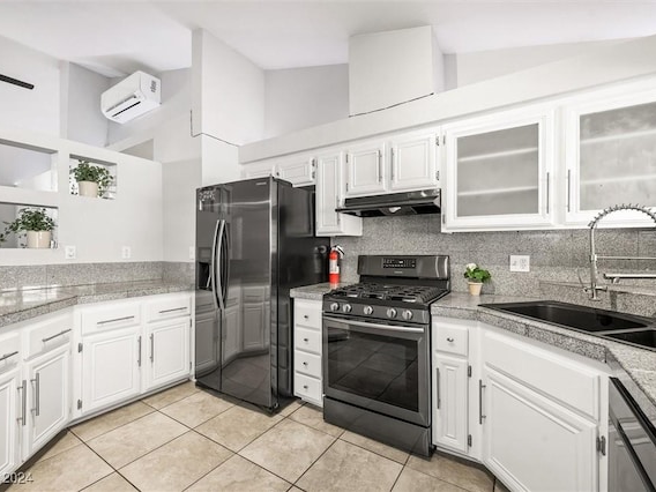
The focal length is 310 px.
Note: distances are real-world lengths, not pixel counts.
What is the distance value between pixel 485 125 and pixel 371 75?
1.09 metres

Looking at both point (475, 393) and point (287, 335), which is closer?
point (475, 393)

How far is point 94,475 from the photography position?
1.78m

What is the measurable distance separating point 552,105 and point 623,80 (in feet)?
1.02

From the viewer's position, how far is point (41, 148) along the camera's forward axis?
2.60 meters

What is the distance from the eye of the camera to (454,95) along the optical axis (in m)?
2.11

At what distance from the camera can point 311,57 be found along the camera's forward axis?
3.17 m

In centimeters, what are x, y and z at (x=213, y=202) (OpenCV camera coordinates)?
(-98, -37, 272)

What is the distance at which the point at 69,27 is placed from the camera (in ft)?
10.3

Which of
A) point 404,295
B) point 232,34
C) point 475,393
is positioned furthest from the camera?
point 232,34

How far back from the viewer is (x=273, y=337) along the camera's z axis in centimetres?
243

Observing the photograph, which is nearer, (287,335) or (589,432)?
(589,432)

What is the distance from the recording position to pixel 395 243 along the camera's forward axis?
2.71 meters

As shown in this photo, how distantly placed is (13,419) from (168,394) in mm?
1180

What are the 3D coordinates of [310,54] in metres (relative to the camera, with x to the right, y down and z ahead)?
(-0.17, -1.90, 3.13)

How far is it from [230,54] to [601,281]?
3702mm

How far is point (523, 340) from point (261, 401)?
6.20 feet

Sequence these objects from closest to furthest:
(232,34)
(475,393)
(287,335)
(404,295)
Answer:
(475,393) → (404,295) → (287,335) → (232,34)

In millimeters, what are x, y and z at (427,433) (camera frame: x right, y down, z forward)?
(600, 1120, 1854)

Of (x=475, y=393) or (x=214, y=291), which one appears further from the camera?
(x=214, y=291)

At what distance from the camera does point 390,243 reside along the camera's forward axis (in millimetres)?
2732

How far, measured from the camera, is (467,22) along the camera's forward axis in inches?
88.3

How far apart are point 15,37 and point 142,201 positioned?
2.20m
